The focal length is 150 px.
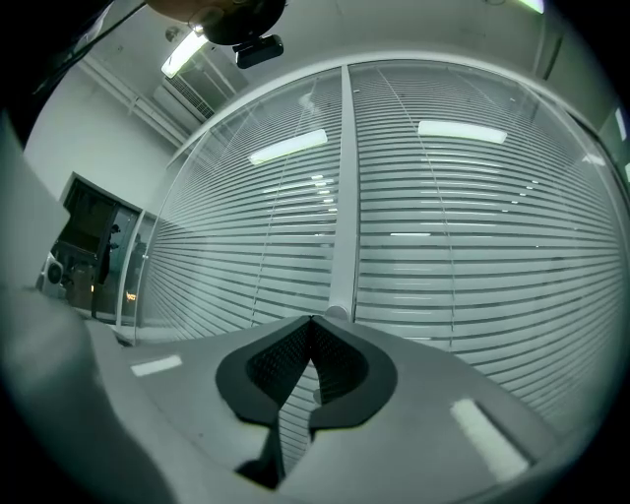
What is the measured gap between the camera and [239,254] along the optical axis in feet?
1.053

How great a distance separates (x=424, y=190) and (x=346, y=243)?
0.173 metres

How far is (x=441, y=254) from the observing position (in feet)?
0.588

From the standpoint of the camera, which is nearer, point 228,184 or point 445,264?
point 445,264

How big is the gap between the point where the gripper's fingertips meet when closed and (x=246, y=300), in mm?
223

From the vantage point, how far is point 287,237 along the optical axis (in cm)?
28.8

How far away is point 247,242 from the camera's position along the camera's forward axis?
32.4cm

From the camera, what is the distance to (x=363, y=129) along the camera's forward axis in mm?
306

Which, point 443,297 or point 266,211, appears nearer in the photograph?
point 443,297

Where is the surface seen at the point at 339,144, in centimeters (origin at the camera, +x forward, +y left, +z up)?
(32.1, -5.8, 25.7)

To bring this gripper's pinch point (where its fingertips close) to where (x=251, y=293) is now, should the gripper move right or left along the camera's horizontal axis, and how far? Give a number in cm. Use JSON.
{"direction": "left", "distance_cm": 12.3}

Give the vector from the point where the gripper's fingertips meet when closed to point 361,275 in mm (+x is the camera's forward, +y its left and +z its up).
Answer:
(106, -75, 13)

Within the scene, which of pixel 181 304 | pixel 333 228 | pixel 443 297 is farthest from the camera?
pixel 181 304

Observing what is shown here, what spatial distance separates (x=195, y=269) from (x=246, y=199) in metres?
0.260

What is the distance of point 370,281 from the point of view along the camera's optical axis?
0.676ft

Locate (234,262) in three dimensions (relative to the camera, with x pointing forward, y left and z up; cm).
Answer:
(31.9, 18.8, -3.3)

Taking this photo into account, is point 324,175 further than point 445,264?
Yes

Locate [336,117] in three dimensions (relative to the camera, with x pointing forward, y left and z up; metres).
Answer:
(0.366, -0.062, 0.400)

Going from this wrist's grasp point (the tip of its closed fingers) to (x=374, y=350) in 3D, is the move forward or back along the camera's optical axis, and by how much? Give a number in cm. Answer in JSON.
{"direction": "back", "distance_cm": 4.9}

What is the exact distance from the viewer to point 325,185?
0.967 feet

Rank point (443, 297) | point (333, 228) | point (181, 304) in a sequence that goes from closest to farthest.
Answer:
point (443, 297)
point (333, 228)
point (181, 304)

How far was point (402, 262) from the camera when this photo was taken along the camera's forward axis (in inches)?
7.79

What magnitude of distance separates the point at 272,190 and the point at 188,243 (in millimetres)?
369

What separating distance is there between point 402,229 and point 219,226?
44.9 cm

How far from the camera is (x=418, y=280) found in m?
0.182

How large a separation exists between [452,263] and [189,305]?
60.4 centimetres

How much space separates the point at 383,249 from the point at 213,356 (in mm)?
226
